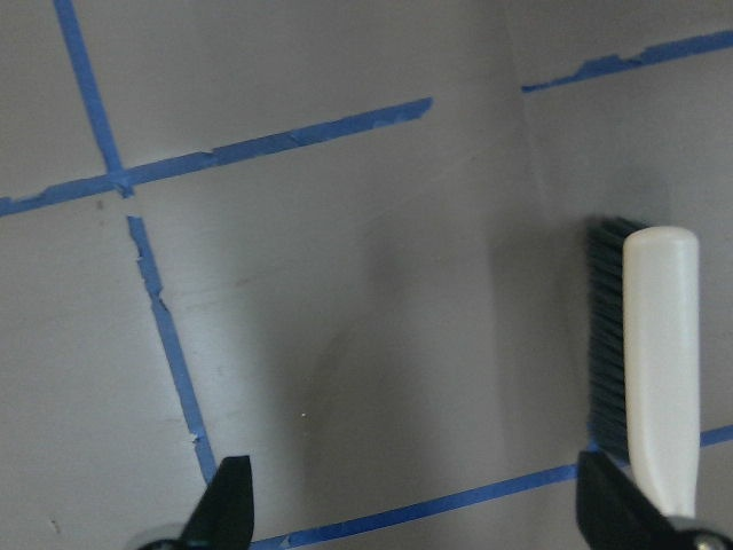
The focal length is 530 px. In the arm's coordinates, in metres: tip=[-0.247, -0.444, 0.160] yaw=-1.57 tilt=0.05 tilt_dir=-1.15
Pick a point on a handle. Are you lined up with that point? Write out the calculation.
Handle: at (660, 254)
Spot straight below the gripper: (380, 347)
Offset right in the picture ≈ 0.139 m
Offset up in the picture ≈ 0.056 m
Picture right, in the arm's axes = (cos(yaw), sin(yaw)) = (cos(-1.57), sin(-1.57)) = (0.001, -1.000)
Picture up, in the arm's axes = (-sin(yaw), cos(yaw)) = (1.000, 0.001)
Move = offset right · picture right + offset up · picture up = 0.139 · (0.001, -1.000) + 0.056 · (1.000, 0.001) = (0.056, -0.139) m
Goal = tip + move = (-0.247, -0.444) + (0.056, -0.139) = (-0.191, -0.583) m
Distance to move = √(0.056² + (-0.139)²) = 0.150 m
Lined up (within 0.02 m)? 0.150 ≥ 0.02, so no
